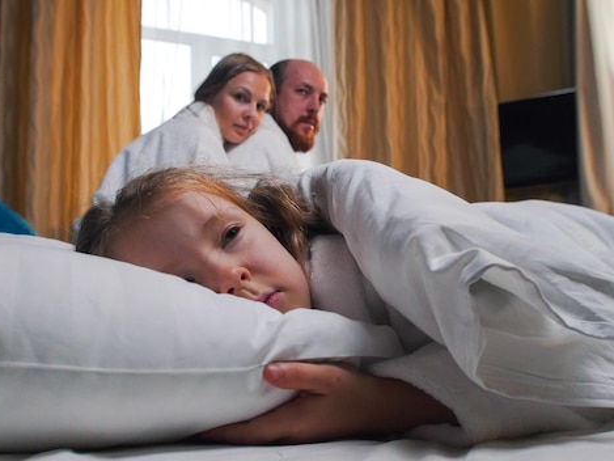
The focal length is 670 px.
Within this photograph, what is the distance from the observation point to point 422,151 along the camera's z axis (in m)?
3.09

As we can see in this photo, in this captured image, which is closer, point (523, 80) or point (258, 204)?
point (258, 204)

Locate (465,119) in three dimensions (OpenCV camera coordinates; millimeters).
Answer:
(733, -514, 3169)

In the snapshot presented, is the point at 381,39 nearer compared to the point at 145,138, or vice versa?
the point at 145,138

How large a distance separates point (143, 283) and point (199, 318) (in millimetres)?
56

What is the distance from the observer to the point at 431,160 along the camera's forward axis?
10.2 feet

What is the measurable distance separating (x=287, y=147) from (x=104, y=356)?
6.05 feet

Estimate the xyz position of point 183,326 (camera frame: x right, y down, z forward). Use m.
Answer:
(-0.10, 0.08, 0.53)

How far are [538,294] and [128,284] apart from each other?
31 centimetres

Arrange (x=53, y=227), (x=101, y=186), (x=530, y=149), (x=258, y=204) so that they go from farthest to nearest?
(x=530, y=149) > (x=53, y=227) > (x=101, y=186) > (x=258, y=204)

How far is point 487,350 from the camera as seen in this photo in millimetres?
508

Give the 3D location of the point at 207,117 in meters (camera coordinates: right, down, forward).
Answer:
(-0.31, -0.36, 2.11)

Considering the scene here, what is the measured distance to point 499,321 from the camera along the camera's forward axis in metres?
0.50

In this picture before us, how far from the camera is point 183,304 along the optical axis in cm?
55

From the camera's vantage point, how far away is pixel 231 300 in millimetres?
589

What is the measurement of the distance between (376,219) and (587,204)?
2.60 metres

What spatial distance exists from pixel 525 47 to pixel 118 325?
3.09 m

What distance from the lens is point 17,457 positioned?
48cm

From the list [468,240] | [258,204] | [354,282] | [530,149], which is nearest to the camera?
[468,240]

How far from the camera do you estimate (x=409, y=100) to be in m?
3.16

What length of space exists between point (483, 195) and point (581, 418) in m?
2.59

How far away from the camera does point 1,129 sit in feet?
8.49
